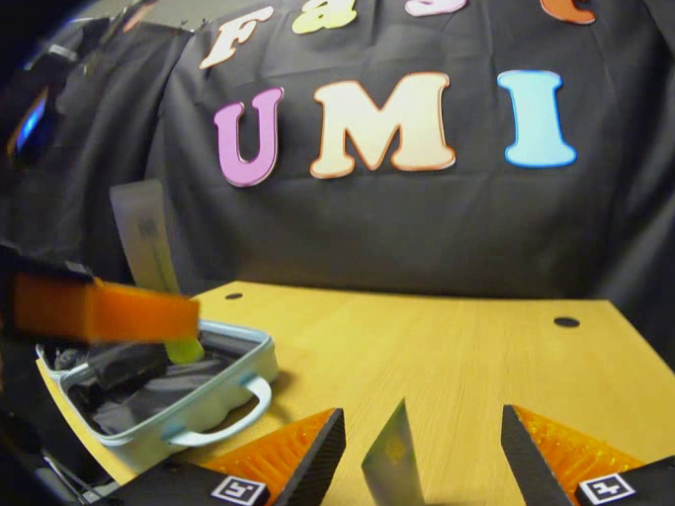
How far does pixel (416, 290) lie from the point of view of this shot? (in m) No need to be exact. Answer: 0.76 meters
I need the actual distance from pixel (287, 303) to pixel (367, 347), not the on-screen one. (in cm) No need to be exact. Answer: 31 centimeters
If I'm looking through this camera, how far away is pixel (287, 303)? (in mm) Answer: 762 millimeters
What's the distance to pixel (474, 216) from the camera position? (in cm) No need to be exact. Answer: 66 centimeters
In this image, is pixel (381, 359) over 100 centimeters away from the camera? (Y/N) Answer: N
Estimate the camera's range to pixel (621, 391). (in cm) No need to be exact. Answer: 25 centimeters
